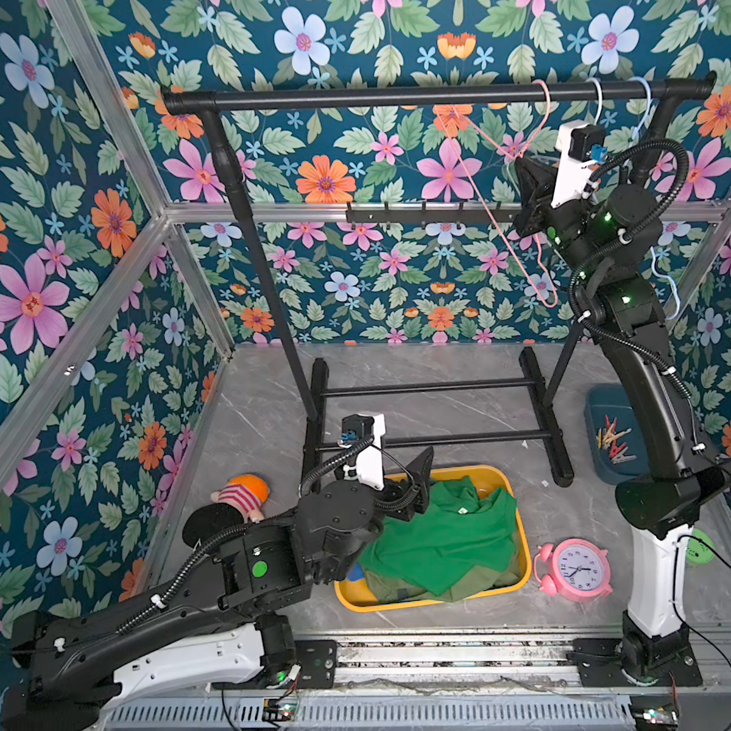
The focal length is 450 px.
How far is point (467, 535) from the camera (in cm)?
78.2
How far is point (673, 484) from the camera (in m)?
0.489
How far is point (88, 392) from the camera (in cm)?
77.5
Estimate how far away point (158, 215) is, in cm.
93.7
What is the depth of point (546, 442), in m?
1.012
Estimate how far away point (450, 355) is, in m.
1.235
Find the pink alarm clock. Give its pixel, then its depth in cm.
(564, 569), 83.1 cm
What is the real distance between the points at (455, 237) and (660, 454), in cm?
68.0
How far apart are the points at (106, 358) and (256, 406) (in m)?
0.352
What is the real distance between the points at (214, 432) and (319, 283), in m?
0.442
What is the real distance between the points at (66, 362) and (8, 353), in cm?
6.5
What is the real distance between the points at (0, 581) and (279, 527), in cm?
44.5
